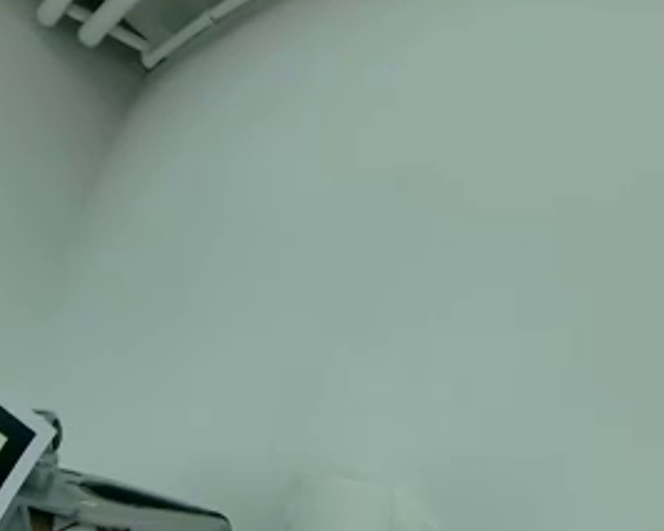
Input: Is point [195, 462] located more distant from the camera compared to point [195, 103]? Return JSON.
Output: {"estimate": false}
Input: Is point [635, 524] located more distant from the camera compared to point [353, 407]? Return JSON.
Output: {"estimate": false}
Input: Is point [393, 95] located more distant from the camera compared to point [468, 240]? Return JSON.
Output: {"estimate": true}
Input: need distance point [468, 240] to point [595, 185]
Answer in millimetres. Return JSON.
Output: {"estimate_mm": 167}
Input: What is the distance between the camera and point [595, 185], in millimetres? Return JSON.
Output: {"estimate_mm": 396}
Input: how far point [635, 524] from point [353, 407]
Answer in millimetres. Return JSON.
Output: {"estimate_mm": 316}
